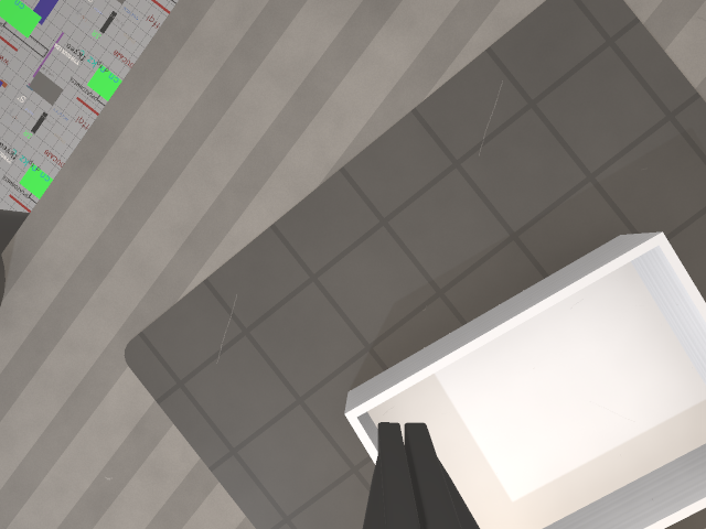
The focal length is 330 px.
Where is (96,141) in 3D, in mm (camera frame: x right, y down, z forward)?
(-149, -71, 189)

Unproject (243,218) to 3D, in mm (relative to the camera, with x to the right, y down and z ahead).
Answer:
(-63, -26, 186)

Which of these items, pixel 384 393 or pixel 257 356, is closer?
pixel 384 393

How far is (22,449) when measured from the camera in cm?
19.8

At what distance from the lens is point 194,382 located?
190 millimetres

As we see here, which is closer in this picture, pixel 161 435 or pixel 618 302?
pixel 618 302

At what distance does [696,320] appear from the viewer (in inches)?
6.05

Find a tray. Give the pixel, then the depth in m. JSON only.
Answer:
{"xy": [566, 397], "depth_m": 0.176}

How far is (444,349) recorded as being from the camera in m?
0.165

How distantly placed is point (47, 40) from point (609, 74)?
1.452 metres

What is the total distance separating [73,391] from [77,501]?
6.8cm

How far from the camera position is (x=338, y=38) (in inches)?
7.07

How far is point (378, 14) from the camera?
0.584ft

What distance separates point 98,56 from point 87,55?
3.5 cm

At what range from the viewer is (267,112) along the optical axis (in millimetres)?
183

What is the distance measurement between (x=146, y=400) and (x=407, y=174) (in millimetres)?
201

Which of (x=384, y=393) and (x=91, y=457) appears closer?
(x=384, y=393)

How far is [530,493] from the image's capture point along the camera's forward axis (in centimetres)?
17.9
